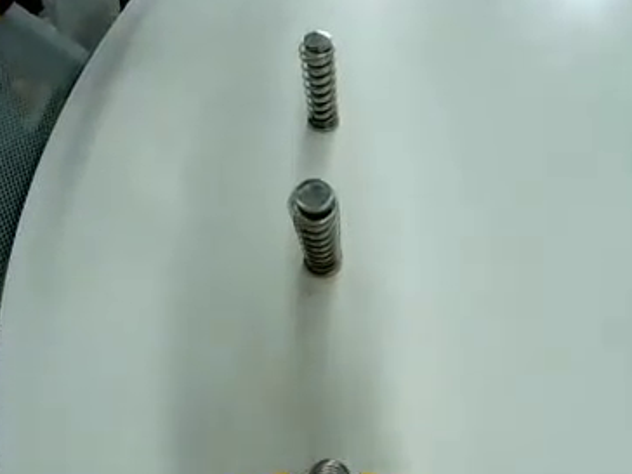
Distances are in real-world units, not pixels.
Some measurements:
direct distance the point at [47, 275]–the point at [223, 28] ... 0.214 meters
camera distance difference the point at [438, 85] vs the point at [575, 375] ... 0.074 meters
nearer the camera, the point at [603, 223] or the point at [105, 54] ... the point at [603, 223]
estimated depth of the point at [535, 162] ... 0.182 meters
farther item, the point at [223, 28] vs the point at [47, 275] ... the point at [223, 28]
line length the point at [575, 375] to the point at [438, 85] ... 0.181 meters
